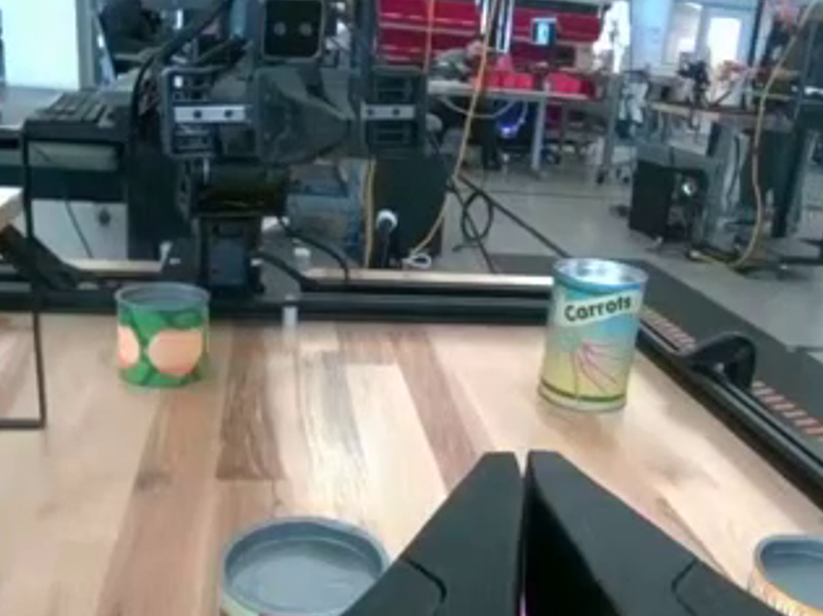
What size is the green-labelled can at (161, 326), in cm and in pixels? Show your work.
Actual size ~ 7.6 cm
Opposite edges: (161, 283), (161, 385)
Size in the image = 385 - 283 = 102 px
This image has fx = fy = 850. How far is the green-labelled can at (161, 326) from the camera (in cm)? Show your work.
Depth = focal length * actual size / size in the image = 850 * 7.6 / 102 = 63.3 cm
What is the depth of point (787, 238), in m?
5.19
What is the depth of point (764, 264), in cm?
508.6
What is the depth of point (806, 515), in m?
0.51
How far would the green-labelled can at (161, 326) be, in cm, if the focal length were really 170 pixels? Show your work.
Depth = focal length * actual size / size in the image = 170 * 7.6 / 102 = 12.7 cm
